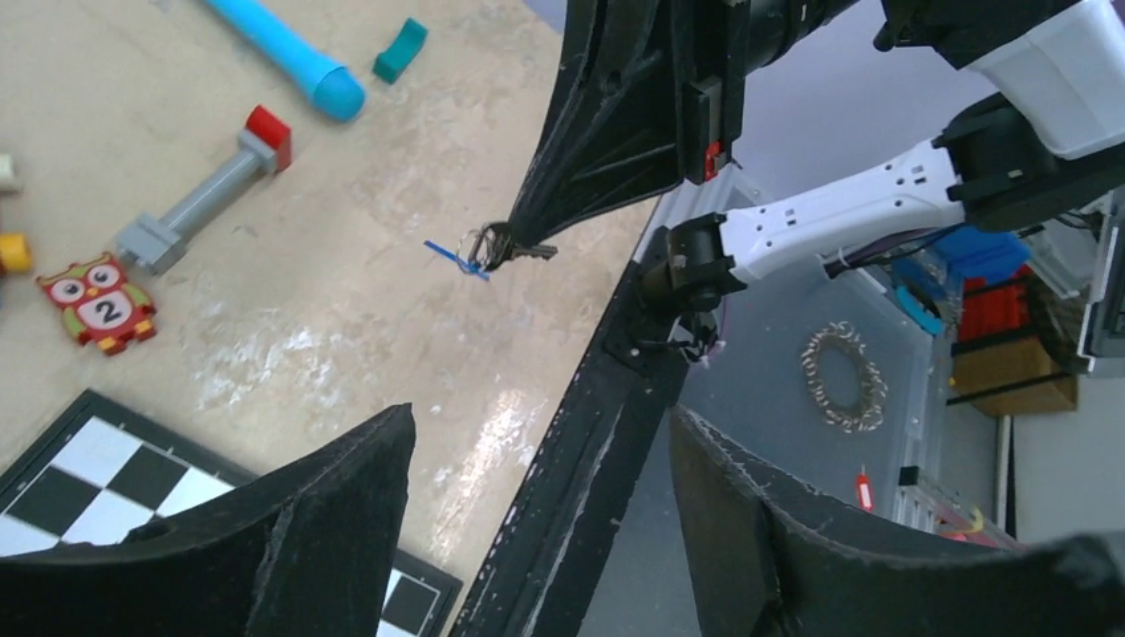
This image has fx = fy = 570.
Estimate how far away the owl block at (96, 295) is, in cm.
41.7
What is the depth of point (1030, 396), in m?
2.368
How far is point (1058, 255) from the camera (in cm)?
95.8
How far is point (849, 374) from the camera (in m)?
0.826
